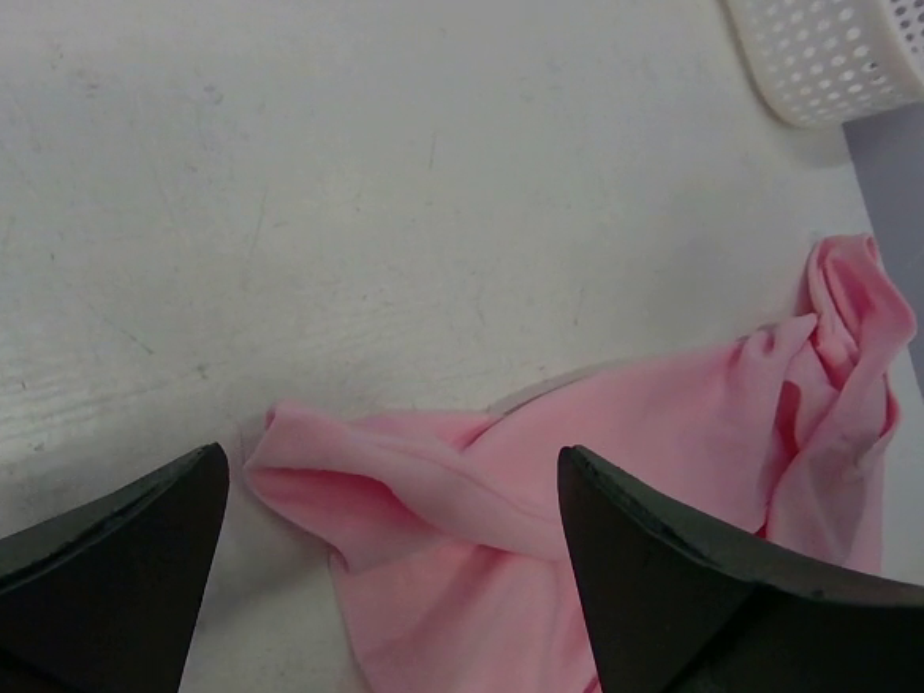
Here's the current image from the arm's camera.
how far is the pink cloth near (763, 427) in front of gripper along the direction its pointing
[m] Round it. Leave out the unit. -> 0.11
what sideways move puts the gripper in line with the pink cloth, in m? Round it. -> right: 0.18
